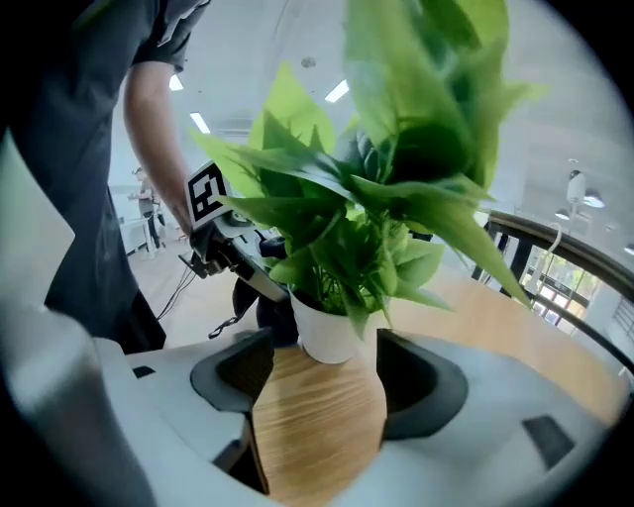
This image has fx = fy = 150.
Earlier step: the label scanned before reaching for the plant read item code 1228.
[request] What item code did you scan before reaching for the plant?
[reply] Item code 1228
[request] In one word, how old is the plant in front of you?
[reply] Unknown
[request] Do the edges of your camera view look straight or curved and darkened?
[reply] Curved, with dark corners
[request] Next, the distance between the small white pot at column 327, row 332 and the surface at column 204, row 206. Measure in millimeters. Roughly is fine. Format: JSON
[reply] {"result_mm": 199}
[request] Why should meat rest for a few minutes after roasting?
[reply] Resting helps the meat hold on to its juices when it is cut.
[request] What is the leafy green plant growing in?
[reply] The plant is in a white pot.
